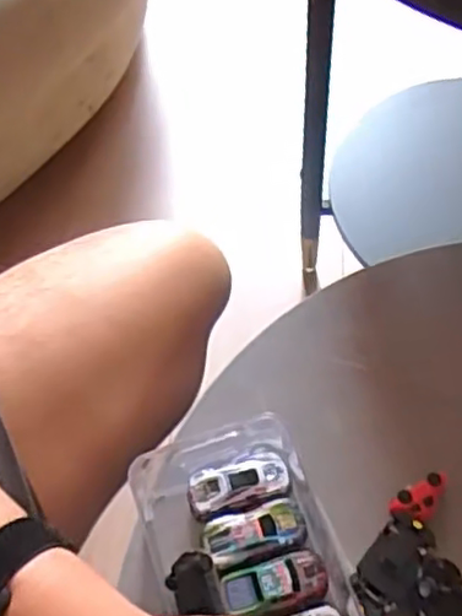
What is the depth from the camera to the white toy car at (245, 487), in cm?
47.4
